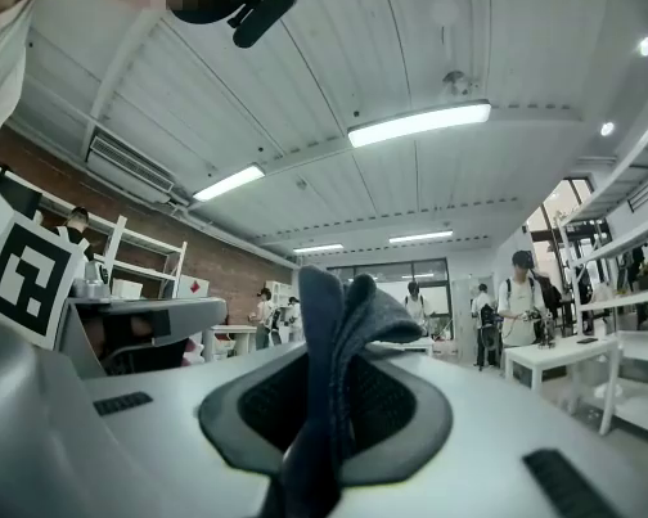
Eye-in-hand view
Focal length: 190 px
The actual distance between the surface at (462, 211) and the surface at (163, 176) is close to 473 cm.
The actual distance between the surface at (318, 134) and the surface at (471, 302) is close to 463 cm.
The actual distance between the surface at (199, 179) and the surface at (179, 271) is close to 140 cm.
